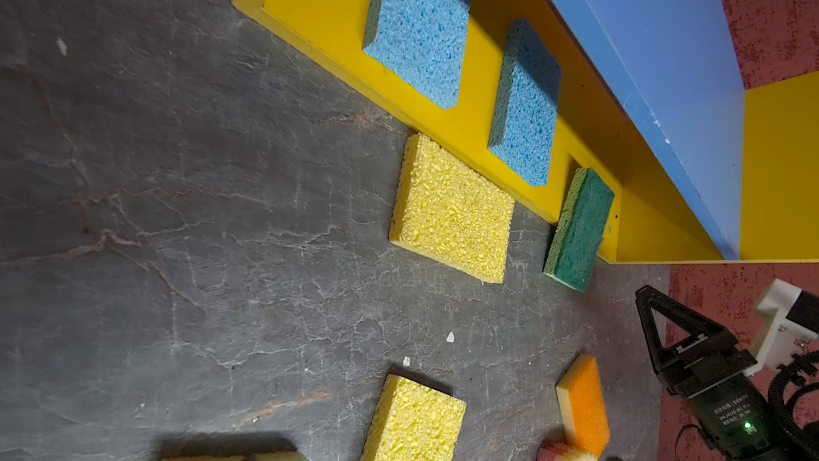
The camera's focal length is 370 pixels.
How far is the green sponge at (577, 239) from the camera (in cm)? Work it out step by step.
Physical size ~ 13.0 cm
Opposite edges: (564, 283), (597, 175)
Size in pixels = sqrt((597 - 564)**2 + (283 - 175)**2) = 113 px
Depth = focal length * physical size / size in pixels = 370 * 13.0 / 113 = 42.6 cm
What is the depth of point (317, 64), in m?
0.224
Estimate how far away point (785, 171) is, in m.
0.403
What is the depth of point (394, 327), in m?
0.264
